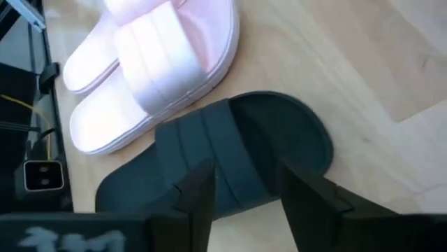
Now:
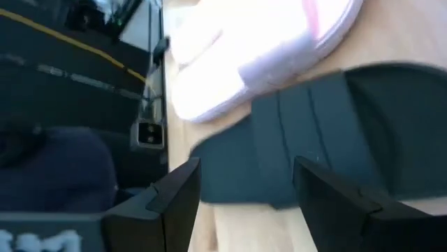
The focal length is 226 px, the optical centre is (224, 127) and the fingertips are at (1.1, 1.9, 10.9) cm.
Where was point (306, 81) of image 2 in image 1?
[201, 108]
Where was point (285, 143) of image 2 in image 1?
[188, 167]
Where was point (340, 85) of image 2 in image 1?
[227, 112]
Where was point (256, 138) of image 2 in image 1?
[163, 164]
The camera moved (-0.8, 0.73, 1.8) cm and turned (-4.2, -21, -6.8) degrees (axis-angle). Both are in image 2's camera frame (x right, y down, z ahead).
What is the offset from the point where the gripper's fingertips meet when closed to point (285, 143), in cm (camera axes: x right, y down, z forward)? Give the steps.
Match in image 1: (188, 167)
Lens distortion: small
Corrected for the turn = (188, 167) rotated by (4.2, 21, 6.8) degrees = (268, 151)
Shift in x = 268 - 285 = -17 px
Pixels from centre = 268 - 224 = 44 px
Depth = (focal length * move right - pixels from centre * move ahead) / shift = (226 * (-0.8) - 44 * 1.8) / (-17) = (-180.8 - 79.2) / (-17) = -260 / (-17) = 15.3 cm
Right of the camera = (x - centre x) * depth / focal length = (285 - 224) * 15.3 / 226 = 4.1 cm
Down from the camera = (y - centre y) * depth / focal length = (143 - 127) * 15.3 / 226 = 1.1 cm
From the fingertips = (right, down, depth) - fingertips = (4.1, 1.1, 15.3) - (1.1, 1.9, 10.9) = (3.0, -0.8, 4.4) cm
Would closing now pinch that exact spot? no
